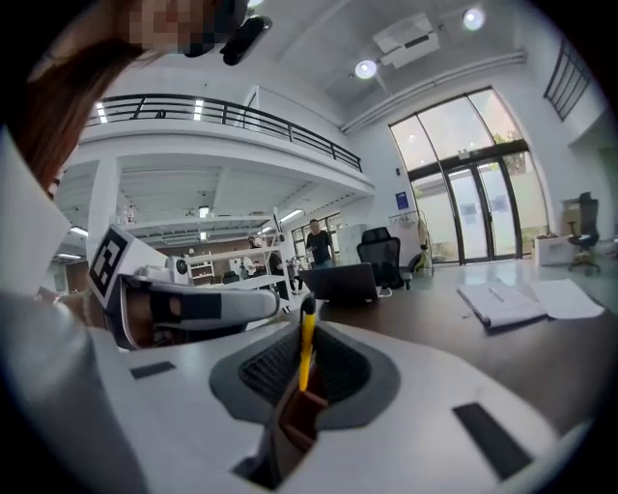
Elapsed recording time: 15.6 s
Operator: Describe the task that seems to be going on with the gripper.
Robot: The gripper seems to be picking up or holding a thin yellow object over the table.
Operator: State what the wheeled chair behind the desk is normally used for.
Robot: It is normally used for sitting on while working at a desk.
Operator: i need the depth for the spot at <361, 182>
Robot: 325cm, roughly.
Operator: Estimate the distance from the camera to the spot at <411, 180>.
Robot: Depth: 314cm.
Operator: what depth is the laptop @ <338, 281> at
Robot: Looks like 54cm.
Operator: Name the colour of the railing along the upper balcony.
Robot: Black
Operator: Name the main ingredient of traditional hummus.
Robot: Chickpeas
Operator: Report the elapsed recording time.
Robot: The elapsed recording time is 15.6 seconds.
